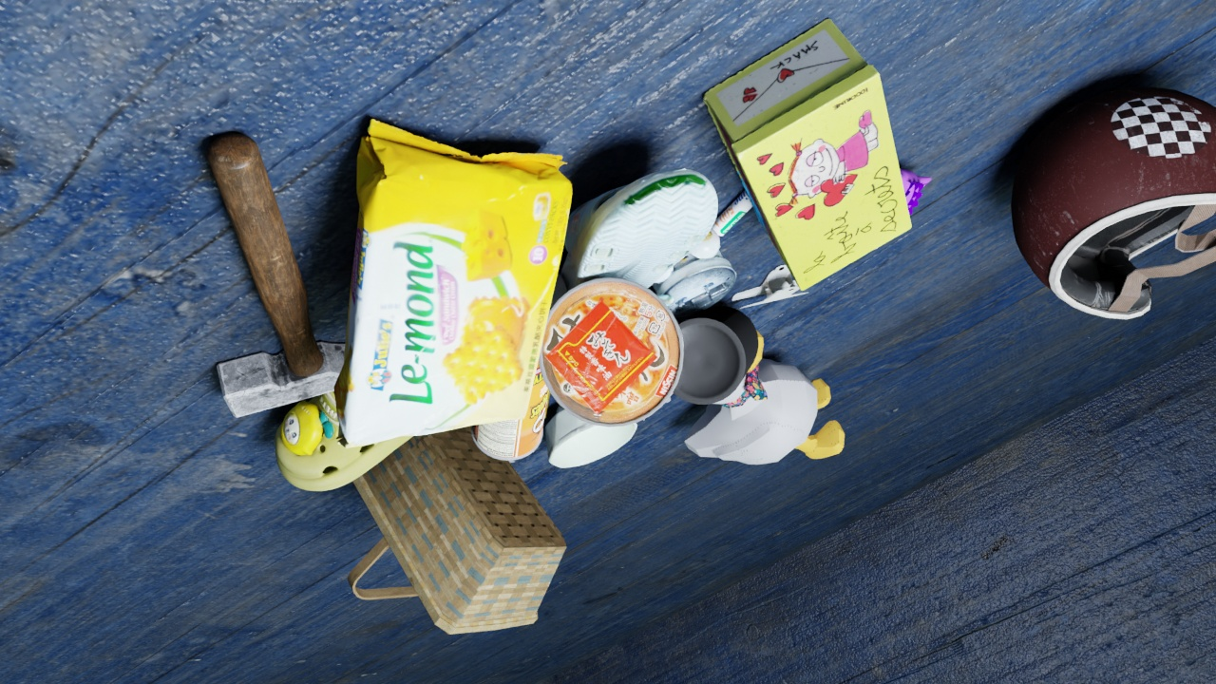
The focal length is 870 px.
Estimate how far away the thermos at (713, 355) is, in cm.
94.8
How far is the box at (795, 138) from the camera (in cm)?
74.6
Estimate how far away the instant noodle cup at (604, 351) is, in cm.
77.7
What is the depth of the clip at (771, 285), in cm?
101.8
